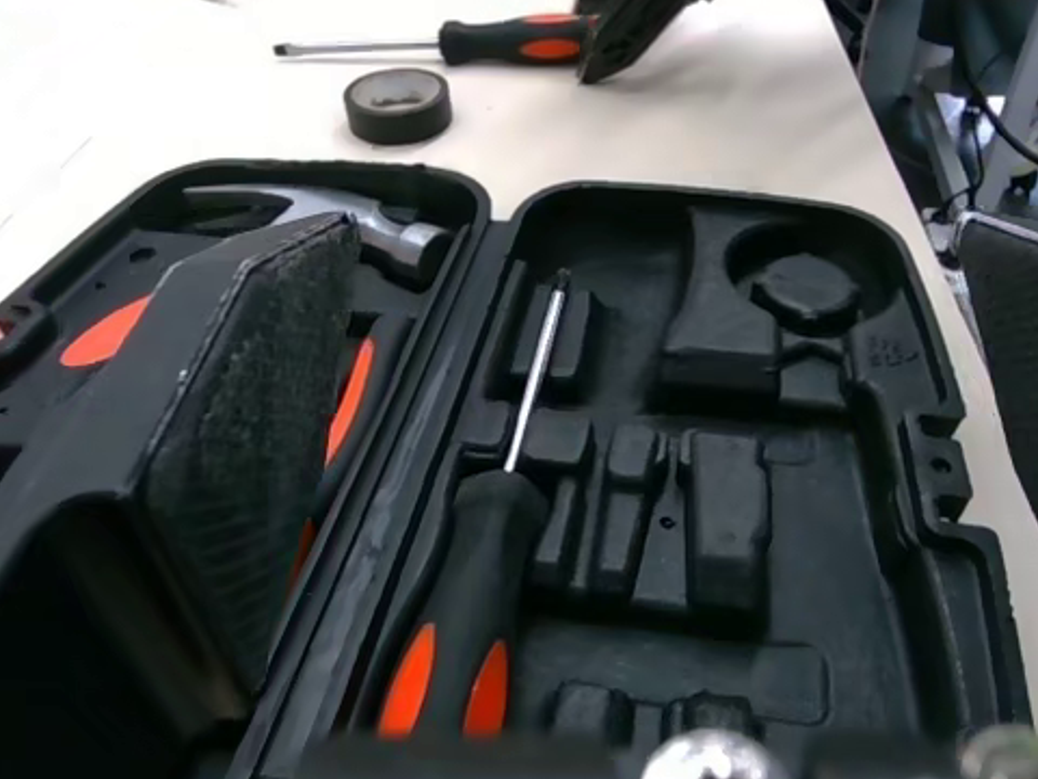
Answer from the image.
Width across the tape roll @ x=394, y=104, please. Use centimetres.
Around 4.8 cm
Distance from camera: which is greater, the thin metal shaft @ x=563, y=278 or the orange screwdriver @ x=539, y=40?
The orange screwdriver
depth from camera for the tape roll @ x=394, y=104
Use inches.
Around 15.4 in
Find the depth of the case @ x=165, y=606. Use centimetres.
Around 5.9 cm
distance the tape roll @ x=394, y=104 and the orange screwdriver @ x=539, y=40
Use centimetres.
Around 9.7 cm
